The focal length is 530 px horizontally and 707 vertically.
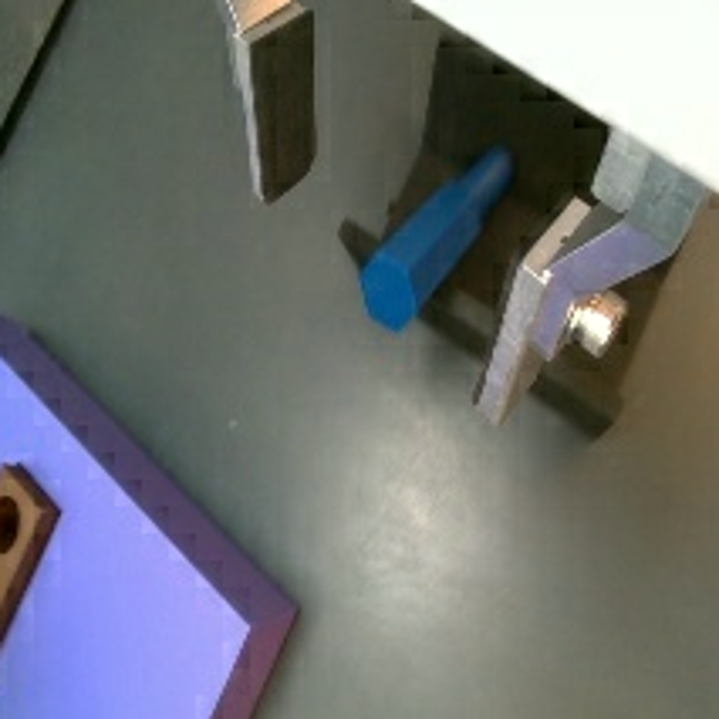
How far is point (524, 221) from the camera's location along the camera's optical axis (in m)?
0.247

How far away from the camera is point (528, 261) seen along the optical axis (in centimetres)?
10.7

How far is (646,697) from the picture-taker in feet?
0.681

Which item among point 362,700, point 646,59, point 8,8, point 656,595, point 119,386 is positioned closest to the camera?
point 646,59

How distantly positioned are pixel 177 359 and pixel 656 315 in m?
0.239

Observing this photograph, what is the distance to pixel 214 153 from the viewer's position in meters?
0.310

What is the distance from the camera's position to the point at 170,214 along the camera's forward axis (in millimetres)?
311

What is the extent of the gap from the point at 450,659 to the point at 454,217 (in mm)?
142

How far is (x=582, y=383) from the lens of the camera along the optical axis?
18.9cm

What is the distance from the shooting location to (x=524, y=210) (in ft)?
0.813

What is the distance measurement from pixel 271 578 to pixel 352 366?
0.088m

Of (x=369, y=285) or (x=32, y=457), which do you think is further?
(x=32, y=457)

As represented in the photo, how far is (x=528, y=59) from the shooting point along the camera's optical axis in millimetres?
75

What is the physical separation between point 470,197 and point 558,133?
50 millimetres

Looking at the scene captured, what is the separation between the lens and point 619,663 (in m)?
0.212

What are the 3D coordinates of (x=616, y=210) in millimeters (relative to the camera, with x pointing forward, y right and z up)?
(97, 47, 20)

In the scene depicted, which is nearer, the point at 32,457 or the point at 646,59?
the point at 646,59

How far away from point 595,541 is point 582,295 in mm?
145

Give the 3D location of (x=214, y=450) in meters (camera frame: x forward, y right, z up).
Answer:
(0.277, -0.077, -0.036)

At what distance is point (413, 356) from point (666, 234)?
16.9cm

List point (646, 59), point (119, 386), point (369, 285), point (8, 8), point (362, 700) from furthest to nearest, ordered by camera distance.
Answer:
1. point (8, 8)
2. point (119, 386)
3. point (362, 700)
4. point (369, 285)
5. point (646, 59)

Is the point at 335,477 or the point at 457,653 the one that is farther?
the point at 335,477

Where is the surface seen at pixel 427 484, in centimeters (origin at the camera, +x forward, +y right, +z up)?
(24.5, 3.1, -4.3)
